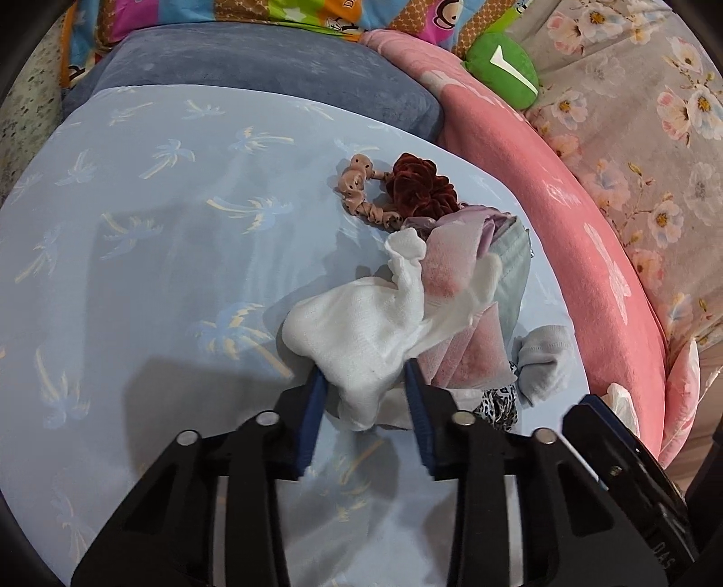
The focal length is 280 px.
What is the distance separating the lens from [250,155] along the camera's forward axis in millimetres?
188

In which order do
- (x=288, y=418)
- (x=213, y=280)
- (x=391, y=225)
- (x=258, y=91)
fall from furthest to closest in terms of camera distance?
(x=258, y=91) > (x=391, y=225) > (x=213, y=280) > (x=288, y=418)

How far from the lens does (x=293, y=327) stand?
0.391ft

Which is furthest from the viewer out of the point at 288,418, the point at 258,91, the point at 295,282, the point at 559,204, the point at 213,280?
the point at 559,204

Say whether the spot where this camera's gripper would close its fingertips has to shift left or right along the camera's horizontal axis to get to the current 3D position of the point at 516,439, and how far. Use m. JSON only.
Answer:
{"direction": "right", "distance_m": 0.049}

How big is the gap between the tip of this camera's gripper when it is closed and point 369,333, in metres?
0.025

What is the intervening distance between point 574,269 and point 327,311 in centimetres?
47.6

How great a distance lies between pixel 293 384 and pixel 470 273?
103 millimetres

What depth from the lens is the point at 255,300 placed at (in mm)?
143

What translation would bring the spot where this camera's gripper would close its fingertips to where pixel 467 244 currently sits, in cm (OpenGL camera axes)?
(5.2, 6.1, -0.4)

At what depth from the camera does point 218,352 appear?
0.399ft

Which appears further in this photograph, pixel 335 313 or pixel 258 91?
pixel 258 91

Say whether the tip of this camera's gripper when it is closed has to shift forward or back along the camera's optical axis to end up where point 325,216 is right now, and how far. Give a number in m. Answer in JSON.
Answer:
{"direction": "forward", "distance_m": 0.061}

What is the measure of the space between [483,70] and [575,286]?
3.069 ft

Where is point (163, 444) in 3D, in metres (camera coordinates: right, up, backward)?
(-0.095, -0.070, -0.089)

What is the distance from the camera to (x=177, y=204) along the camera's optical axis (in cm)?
14.4

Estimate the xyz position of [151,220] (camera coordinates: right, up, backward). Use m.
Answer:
(-0.137, 0.047, -0.131)

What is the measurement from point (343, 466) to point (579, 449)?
0.381 feet

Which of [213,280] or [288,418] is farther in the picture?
[213,280]

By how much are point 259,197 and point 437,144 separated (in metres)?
0.585

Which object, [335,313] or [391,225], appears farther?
[391,225]

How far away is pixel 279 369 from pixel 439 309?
0.275 feet

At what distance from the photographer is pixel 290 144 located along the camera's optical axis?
212mm

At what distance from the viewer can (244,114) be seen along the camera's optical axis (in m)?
0.209

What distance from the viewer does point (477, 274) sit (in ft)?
0.397

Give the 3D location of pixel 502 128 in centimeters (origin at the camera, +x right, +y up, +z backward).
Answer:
(29.1, 35.9, -46.8)

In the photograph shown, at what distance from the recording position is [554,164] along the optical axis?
1.996ft
